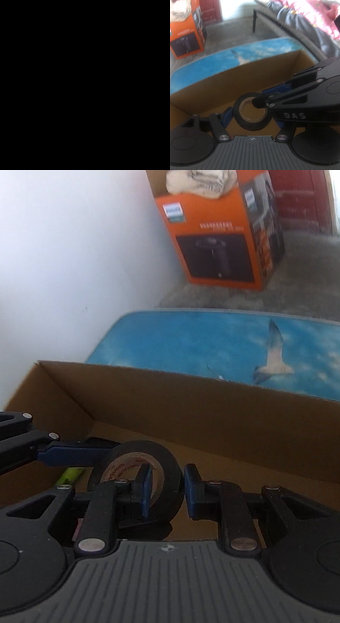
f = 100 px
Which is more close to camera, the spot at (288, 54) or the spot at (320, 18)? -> the spot at (288, 54)
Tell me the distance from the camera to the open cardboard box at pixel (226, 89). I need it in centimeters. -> about 18.5 centimeters
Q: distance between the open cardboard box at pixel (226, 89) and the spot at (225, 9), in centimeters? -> about 176.6 centimeters
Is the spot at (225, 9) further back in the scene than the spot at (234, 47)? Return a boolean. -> true
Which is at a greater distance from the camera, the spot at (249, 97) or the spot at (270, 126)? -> the spot at (270, 126)
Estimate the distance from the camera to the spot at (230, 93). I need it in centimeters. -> about 20.1 centimeters
